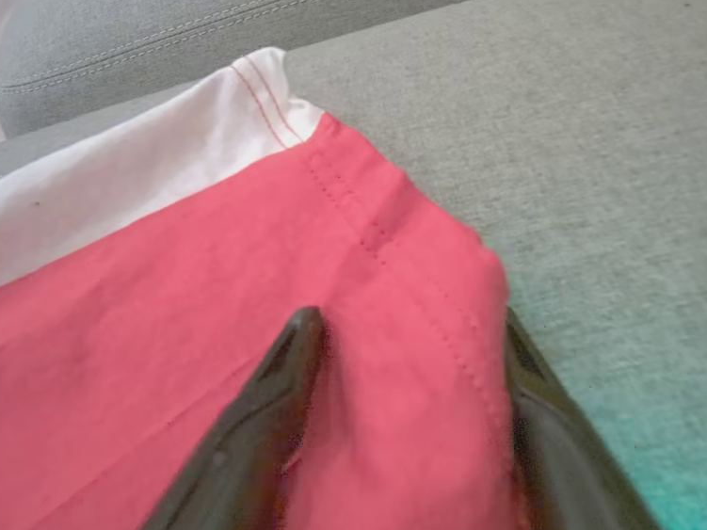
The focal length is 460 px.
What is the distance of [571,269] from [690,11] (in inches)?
4.11

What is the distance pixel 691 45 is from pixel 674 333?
94 millimetres

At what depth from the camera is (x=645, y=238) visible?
0.307 feet

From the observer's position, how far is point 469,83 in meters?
0.14

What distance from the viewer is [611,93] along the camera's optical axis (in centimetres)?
12.1

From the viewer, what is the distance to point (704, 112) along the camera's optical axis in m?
0.11

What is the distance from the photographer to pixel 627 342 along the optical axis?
0.272 ft

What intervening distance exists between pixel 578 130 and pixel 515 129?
0.053 ft

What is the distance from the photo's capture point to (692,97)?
11.3 cm

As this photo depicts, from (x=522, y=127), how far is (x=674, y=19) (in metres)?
0.07

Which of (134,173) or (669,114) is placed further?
(134,173)

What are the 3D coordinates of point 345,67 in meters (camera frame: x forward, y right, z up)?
(0.166, -0.002, 0.069)

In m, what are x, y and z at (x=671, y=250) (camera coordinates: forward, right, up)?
(0.090, 0.066, 0.003)

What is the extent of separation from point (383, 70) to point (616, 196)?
9.0 centimetres

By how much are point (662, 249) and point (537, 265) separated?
0.084 ft

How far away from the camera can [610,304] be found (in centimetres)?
8.8

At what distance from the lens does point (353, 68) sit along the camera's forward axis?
16.5cm

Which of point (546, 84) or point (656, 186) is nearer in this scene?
point (656, 186)

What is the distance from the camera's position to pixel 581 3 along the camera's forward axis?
15.1 centimetres

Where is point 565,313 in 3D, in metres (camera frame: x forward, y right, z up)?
(0.090, 0.042, -0.010)
